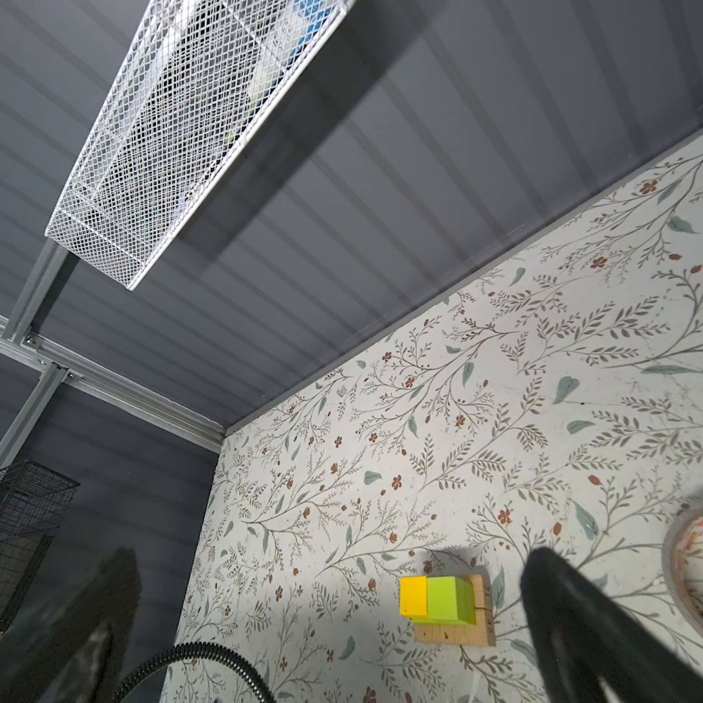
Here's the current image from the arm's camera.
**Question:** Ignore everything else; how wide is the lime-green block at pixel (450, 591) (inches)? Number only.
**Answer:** 1.5

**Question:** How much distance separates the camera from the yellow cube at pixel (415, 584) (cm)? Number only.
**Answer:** 36.5

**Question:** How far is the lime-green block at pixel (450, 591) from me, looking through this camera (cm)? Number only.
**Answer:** 33.7

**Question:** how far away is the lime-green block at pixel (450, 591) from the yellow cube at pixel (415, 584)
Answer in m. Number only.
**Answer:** 0.038

